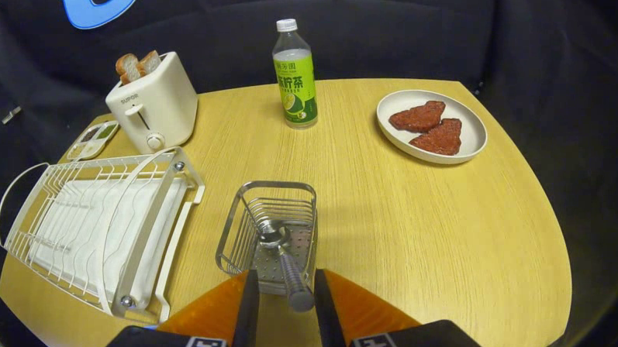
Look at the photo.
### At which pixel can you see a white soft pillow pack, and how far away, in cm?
The camera can't see the white soft pillow pack from here.

### Point to the bottle, then give the depth in cm.
x=294, y=75, 34.9 cm

### Would you say the spot at pixel x=210, y=96 sits under 40 cm away from the camera? (Y/N)
N

### Could you estimate how far the spot at pixel x=353, y=267 is from the camera?
24.4 cm from the camera.

